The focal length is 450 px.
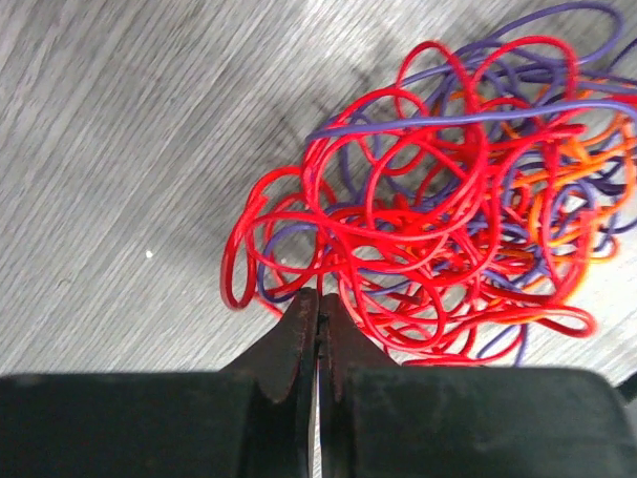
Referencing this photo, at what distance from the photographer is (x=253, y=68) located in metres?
0.131

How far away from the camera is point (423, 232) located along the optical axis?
12.2 centimetres

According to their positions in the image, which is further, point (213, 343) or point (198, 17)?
point (213, 343)

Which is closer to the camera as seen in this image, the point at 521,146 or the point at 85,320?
the point at 521,146

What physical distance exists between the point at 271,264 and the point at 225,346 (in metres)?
0.048

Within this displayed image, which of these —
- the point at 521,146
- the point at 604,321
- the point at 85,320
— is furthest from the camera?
the point at 604,321

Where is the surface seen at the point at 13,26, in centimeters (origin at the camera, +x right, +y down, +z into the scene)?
(-7.9, -5.5, 11.8)

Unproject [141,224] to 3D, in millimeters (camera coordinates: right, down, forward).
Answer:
(-58, -5, 148)

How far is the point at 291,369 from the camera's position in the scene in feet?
0.268

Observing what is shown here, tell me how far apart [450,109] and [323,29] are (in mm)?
46

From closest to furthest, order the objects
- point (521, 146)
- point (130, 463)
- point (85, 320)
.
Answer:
point (130, 463), point (521, 146), point (85, 320)

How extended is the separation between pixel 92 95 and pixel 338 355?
101 millimetres

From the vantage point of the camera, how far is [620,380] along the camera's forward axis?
0.723 feet

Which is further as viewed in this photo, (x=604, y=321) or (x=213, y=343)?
(x=604, y=321)

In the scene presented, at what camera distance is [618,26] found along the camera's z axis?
139 mm

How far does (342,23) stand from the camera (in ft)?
0.421

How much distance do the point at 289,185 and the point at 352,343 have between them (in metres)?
0.067

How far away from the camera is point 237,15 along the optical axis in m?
0.124

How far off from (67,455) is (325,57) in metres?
0.123

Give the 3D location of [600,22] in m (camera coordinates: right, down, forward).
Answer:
(0.087, -0.067, 0.138)

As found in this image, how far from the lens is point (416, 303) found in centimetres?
15.4

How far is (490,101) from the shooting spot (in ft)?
0.448

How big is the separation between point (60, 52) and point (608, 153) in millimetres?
155
